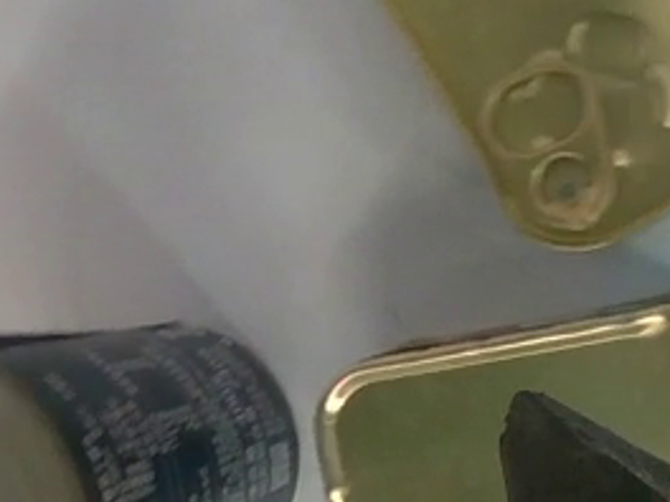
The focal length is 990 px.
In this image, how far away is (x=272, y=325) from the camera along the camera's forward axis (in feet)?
0.92

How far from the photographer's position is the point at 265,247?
28.1cm

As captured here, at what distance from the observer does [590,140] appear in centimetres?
20.4

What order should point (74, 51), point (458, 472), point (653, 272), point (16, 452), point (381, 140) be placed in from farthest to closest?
point (74, 51), point (381, 140), point (653, 272), point (458, 472), point (16, 452)

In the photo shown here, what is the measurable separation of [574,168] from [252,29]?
4.59 inches

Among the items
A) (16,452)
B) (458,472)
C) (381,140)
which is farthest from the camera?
(381,140)

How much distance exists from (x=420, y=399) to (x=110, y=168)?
0.443 ft

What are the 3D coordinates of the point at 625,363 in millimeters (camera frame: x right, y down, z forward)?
(56, 22, 200)

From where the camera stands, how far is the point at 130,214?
29.7cm

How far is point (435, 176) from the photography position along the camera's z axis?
0.27 m

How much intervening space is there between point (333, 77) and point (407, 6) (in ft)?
0.20

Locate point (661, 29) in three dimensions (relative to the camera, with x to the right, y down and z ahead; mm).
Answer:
(62, -42, 200)

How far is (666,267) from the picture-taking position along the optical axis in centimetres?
24.6

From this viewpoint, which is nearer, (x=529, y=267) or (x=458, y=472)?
(x=458, y=472)

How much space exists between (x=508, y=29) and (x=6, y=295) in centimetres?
18.4

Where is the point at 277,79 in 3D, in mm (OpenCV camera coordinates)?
(-17, -48, 282)

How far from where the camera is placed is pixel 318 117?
27.7cm

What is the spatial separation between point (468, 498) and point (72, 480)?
83mm

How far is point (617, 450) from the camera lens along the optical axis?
0.394 ft

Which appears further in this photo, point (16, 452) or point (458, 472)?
point (458, 472)

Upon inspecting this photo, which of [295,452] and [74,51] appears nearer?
[295,452]

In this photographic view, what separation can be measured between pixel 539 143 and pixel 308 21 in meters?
0.10

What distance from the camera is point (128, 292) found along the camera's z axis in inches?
11.66
